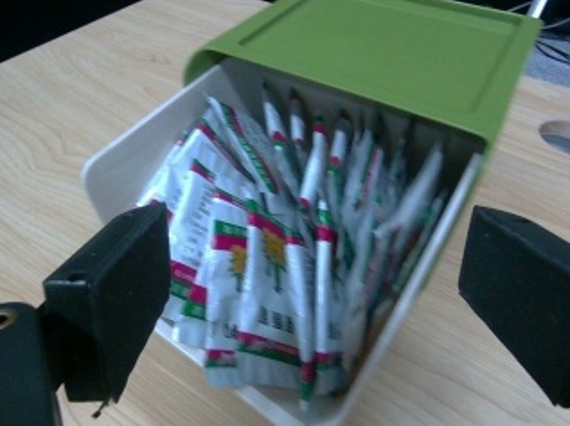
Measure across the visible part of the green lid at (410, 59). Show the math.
True size: about 13.8 cm
Endpoints: (239, 25), (514, 81)
Size in pixels = sqrt((514 - 239)^2 + (81 - 25)^2) = 281 px
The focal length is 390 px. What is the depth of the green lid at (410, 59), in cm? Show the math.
Depth = focal length * true size / size in pixels = 390 * 13.8 / 281 = 19.2 cm
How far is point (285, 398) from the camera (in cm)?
15.5
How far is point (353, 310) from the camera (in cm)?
14.9
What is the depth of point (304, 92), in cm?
22.9
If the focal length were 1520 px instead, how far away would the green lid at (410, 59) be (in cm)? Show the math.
Depth = focal length * true size / size in pixels = 1520 * 13.8 / 281 = 74.6 cm
